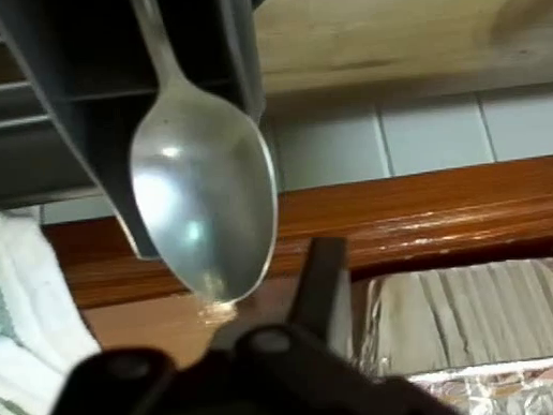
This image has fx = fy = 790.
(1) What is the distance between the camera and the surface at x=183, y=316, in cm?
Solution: 39.3 centimeters
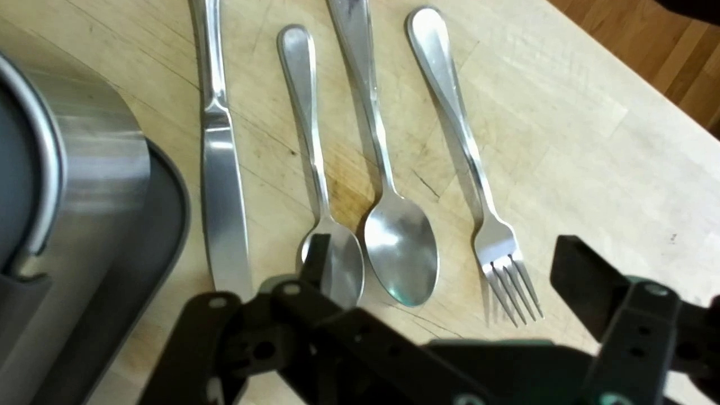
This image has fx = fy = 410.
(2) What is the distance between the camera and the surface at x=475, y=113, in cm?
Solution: 25.0 centimeters
